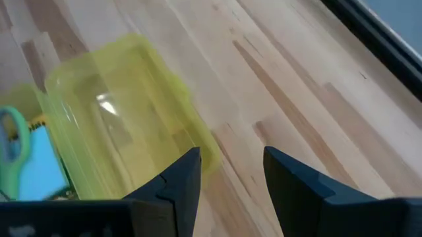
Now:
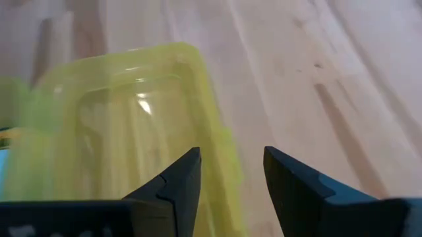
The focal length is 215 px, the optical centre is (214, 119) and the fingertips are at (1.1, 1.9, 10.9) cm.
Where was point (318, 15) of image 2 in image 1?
[225, 0]
